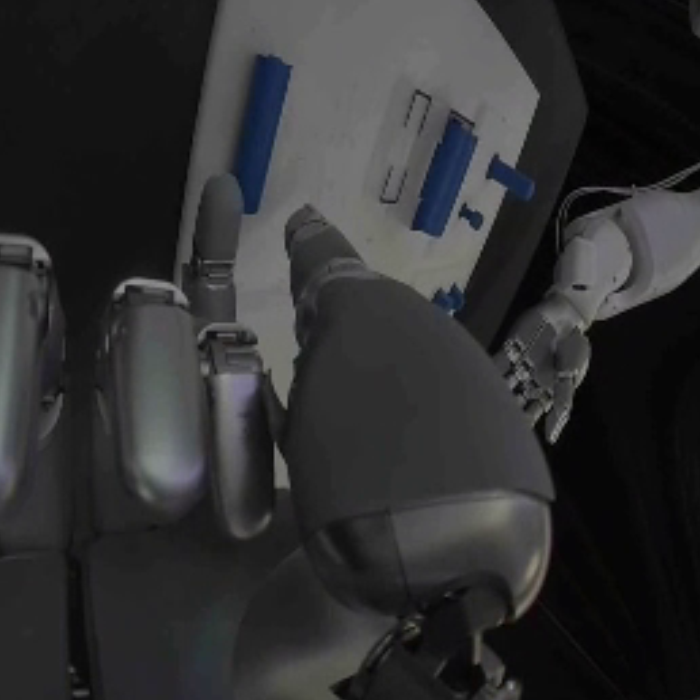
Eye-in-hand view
How far is the surface at [82, 150] from me, looking through this camera?
Options: 189 millimeters | 131 millimeters | 90 millimeters
Answer: 90 millimeters
Distance of the surface at [82, 150] relative to the bar located at [267, 126]?
Options: 47 millimeters | 67 millimeters
Answer: 67 millimeters
In this picture, how far from the camera is the bar located at [267, 126]?
Options: 118 millimeters | 170 millimeters
Answer: 118 millimeters
Which one is farther, camera-wise: the surface at [476, 39] or the surface at [80, 145]?
Options: the surface at [476, 39] | the surface at [80, 145]
Answer: the surface at [476, 39]
What's the depth of the surface at [126, 180] in this frame?
Options: 565 millimeters | 107 millimeters | 187 millimeters | 325 millimeters
Answer: 107 millimeters
